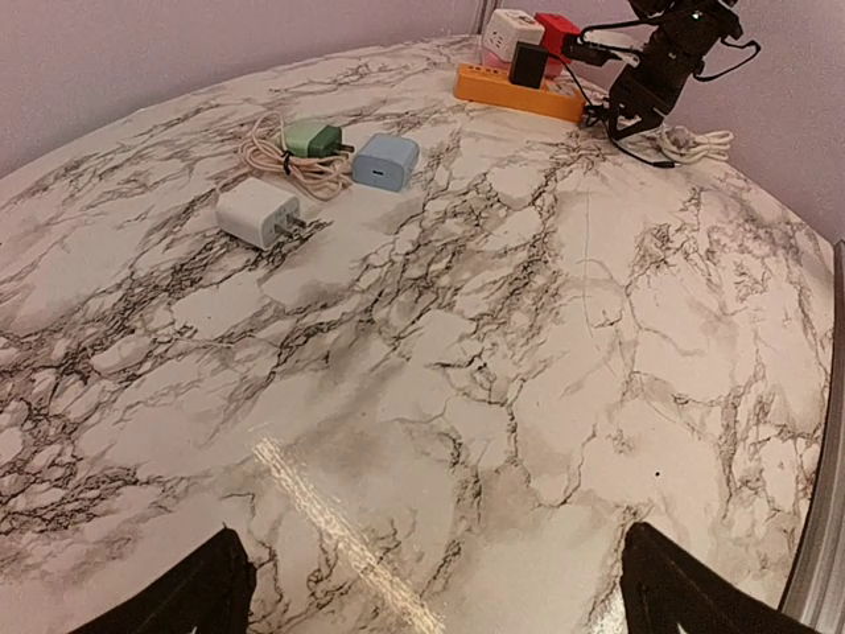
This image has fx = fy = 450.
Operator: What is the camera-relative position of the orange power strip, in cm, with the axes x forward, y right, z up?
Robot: [46.2, 6.0, 27.7]
